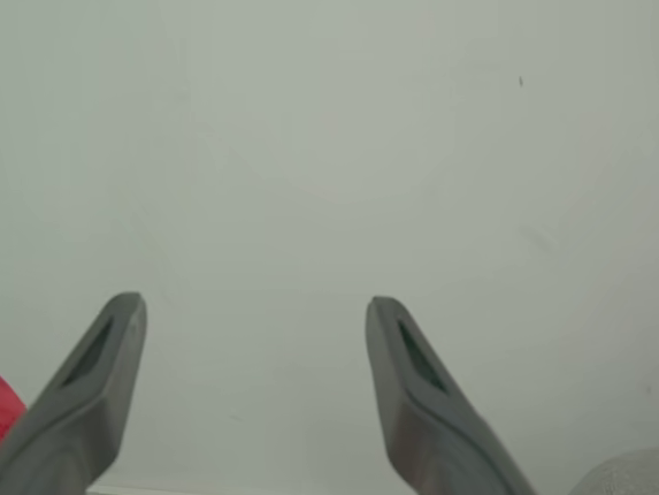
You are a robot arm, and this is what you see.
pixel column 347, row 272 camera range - 65.7 centimeters
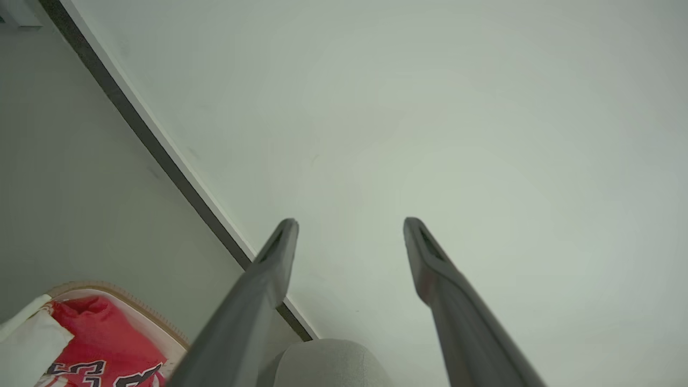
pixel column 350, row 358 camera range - 63.1 centimeters
